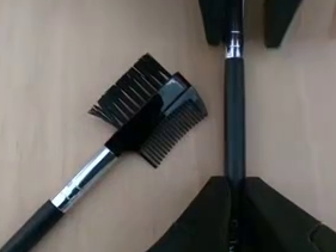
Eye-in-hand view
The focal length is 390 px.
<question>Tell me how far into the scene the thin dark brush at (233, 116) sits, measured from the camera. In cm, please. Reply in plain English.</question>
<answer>The thin dark brush at (233, 116) has a depth from the camera of 10.0 cm.</answer>
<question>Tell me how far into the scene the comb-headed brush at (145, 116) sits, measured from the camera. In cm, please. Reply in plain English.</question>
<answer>The comb-headed brush at (145, 116) has a depth from the camera of 10.2 cm.</answer>
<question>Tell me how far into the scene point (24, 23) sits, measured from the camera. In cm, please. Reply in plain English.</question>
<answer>Point (24, 23) has a depth from the camera of 11.2 cm.</answer>
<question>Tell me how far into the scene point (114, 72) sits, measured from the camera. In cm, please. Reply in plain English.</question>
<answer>Point (114, 72) has a depth from the camera of 10.9 cm.</answer>
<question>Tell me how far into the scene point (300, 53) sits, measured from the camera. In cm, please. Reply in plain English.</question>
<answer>Point (300, 53) has a depth from the camera of 10.5 cm.</answer>
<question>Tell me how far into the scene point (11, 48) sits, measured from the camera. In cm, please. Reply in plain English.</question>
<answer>Point (11, 48) has a depth from the camera of 11.1 cm.</answer>
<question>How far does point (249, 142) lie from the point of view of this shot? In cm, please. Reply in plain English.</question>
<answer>Point (249, 142) has a depth from the camera of 10.1 cm.</answer>
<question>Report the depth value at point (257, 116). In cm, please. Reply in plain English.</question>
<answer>In camera coordinates, point (257, 116) has a depth of 10.3 cm.</answer>
